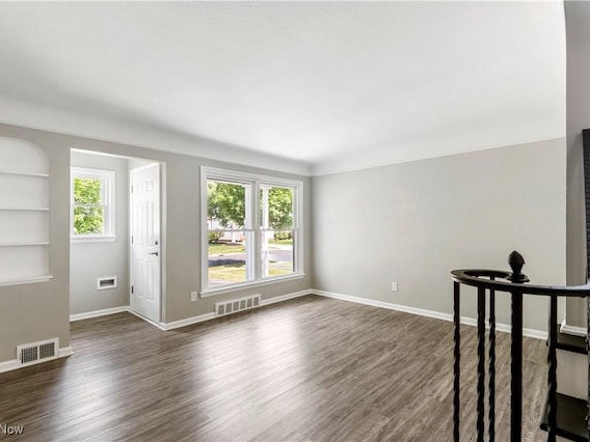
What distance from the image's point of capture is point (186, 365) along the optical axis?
285 centimetres

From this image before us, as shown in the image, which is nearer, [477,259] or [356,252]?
[477,259]

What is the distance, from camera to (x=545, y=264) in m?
3.47

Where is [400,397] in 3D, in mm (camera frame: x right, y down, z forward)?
(801, 1343, 2290)

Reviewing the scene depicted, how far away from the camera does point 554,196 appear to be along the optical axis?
3.39 m

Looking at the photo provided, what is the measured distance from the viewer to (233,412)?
2.13 meters

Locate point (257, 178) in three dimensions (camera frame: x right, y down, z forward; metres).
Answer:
(-0.62, -0.70, 5.01)

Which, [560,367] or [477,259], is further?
[477,259]

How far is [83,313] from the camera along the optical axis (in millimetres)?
4342

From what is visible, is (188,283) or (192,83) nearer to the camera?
(192,83)

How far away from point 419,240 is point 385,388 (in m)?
2.54

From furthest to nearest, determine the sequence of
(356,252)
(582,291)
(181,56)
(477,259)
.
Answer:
1. (356,252)
2. (477,259)
3. (181,56)
4. (582,291)

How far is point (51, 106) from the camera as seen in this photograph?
9.87 ft

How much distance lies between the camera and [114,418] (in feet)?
6.80

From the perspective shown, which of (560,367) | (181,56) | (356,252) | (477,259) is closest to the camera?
(560,367)

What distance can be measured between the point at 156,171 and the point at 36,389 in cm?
257

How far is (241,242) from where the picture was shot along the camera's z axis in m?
4.96

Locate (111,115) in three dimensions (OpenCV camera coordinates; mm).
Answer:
(-1979, -1140, 3297)

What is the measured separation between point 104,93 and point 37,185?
3.97 ft

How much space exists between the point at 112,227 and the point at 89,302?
1.12 m

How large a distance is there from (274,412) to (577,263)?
6.46 ft

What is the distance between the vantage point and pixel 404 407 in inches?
85.6

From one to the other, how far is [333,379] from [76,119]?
362 cm
